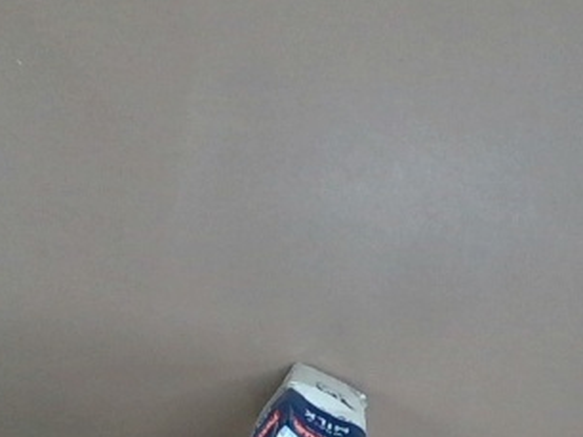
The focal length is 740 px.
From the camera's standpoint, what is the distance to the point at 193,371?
2.181 feet

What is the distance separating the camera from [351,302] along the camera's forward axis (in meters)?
0.667

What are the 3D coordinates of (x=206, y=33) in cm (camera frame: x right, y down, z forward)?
(-7.5, -16.2, 67.5)

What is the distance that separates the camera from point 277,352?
2.183 ft

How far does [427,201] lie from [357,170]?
70 millimetres

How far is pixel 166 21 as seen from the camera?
0.675 metres

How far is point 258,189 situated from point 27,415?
0.293 meters

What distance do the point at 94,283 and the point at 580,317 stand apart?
445 millimetres

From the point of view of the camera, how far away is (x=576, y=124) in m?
0.671

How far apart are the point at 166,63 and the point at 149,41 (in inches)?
0.98

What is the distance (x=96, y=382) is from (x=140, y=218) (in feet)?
0.506

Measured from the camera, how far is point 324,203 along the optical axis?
0.670 metres

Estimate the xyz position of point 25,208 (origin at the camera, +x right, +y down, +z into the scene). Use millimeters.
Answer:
(-237, -7, 669)

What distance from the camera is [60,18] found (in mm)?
675

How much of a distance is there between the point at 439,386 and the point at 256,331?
0.176m

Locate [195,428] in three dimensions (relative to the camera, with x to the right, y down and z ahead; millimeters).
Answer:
(-88, 192, 663)

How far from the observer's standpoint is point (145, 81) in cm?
67.4

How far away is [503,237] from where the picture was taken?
0.668 m
